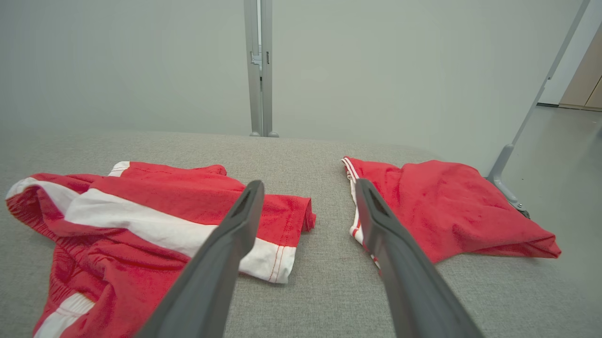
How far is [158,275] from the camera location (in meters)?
0.199

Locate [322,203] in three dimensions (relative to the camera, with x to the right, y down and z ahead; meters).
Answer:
(0.029, 0.044, 0.298)

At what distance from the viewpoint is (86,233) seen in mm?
194

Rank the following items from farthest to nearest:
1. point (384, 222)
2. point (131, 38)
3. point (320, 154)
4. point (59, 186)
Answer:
point (131, 38) > point (320, 154) > point (59, 186) > point (384, 222)

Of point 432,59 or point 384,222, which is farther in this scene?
point 432,59

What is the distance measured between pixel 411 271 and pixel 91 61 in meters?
0.931

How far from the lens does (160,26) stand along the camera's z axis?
61.3cm

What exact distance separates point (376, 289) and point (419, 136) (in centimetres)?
72.0

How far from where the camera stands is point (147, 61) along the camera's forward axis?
2.147 ft

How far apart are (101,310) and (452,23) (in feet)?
2.923

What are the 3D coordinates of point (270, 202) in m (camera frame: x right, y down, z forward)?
(-0.030, 0.033, 0.230)

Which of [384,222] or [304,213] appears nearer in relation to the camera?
[384,222]

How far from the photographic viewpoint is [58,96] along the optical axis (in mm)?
691

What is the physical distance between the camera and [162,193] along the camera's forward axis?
0.704ft

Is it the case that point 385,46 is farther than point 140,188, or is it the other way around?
point 385,46

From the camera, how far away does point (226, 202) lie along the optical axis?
0.218 m

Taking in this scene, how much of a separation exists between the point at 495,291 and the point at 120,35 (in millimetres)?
936

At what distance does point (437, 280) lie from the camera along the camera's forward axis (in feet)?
0.201

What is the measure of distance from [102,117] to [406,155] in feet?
2.967

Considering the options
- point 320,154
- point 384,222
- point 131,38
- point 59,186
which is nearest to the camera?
point 384,222

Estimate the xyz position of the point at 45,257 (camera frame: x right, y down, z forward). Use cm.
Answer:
(-25.0, 8.7, 21.3)

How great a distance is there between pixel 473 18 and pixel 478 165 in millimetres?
537

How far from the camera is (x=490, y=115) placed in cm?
76.3
